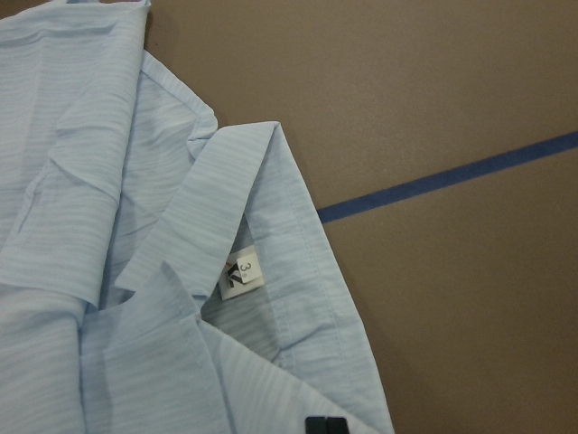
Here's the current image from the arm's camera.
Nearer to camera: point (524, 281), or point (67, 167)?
The nearer one is point (524, 281).
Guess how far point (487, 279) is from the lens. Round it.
Looks like 8 in.
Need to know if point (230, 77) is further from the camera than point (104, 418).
yep
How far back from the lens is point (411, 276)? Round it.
Its depth is about 9 in.
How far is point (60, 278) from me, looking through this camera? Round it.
9 in or so.
